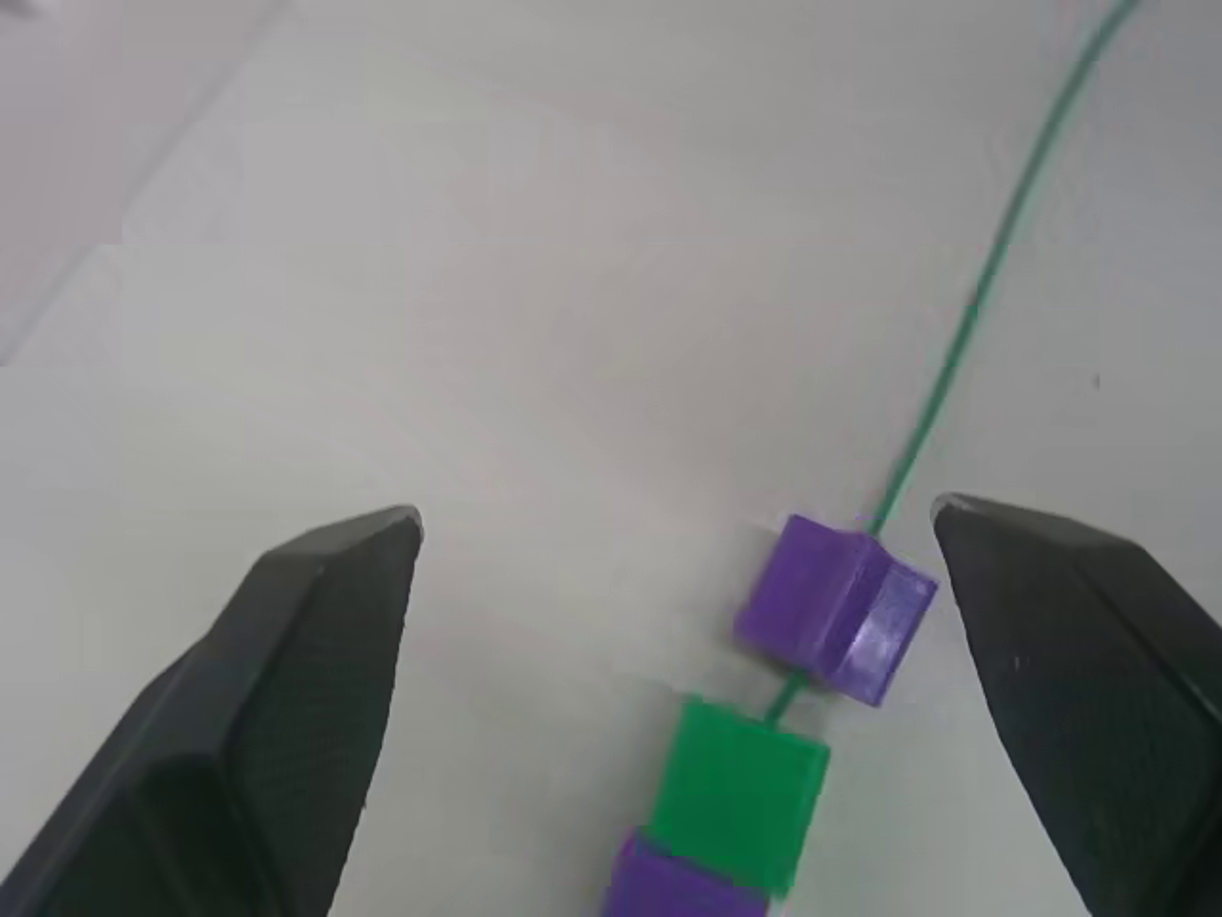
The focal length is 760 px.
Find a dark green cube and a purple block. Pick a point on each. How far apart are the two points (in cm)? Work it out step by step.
Dark green cube: pixel (745, 782), depth ≈ 13.9 cm
Purple block: pixel (837, 606), depth ≈ 15.6 cm
Offset across the image ≈ 3.7 cm
Depth offset = 15.6 − 13.9 = 1.7 cm
Total distance = √(offset across the image² + depth offset²) = √(3.7² + 1.7²) = 4.1 cm
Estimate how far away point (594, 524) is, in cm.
20.7
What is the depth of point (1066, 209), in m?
0.212
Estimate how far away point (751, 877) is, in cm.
13.5
